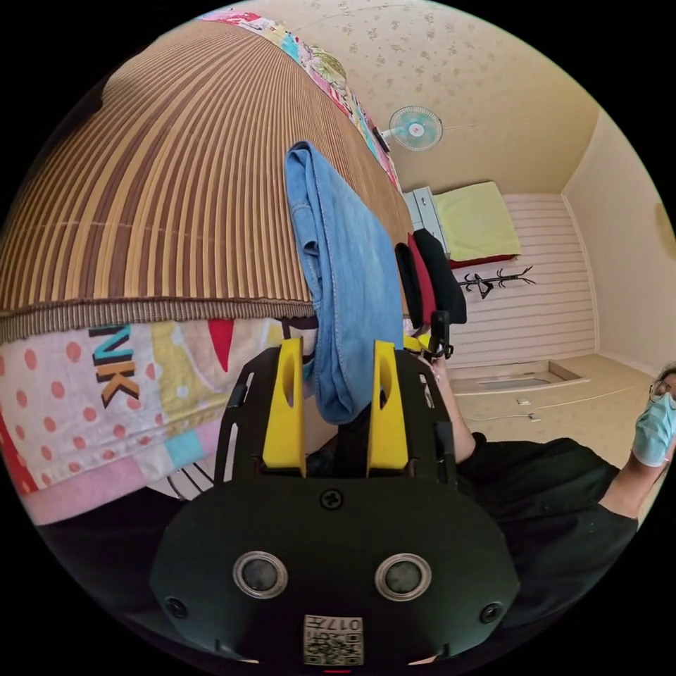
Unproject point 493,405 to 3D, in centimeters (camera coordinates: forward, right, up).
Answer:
(138.7, 133.3, -52.3)

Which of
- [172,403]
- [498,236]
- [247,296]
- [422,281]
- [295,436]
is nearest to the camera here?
[295,436]

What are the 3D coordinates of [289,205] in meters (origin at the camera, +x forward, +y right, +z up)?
(0.194, -0.061, 0.163)

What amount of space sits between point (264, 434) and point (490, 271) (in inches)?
116.53

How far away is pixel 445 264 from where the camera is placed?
0.72 metres

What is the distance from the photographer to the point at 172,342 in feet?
0.33

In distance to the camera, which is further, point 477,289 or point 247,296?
point 477,289

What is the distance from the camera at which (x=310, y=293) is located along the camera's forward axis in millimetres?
216

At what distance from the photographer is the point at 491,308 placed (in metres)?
2.20

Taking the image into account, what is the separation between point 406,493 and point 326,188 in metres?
0.26

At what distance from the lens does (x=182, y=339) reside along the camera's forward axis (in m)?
0.10

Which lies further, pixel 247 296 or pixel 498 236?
pixel 498 236

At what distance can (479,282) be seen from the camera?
2.09 metres

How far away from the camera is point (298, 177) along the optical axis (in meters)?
0.18

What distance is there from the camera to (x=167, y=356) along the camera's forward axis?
0.320 ft

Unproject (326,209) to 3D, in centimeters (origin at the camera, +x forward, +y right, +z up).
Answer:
(17.9, -1.6, 14.2)

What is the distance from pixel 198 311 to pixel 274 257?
0.302 ft

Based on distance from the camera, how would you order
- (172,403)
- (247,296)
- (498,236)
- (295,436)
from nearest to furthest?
1. (295,436)
2. (172,403)
3. (247,296)
4. (498,236)

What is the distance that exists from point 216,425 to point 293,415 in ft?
0.40

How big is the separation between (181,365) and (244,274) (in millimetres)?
85

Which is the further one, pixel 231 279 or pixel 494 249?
pixel 494 249

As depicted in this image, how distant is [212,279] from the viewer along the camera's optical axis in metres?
0.12

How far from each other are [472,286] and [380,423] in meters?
2.85
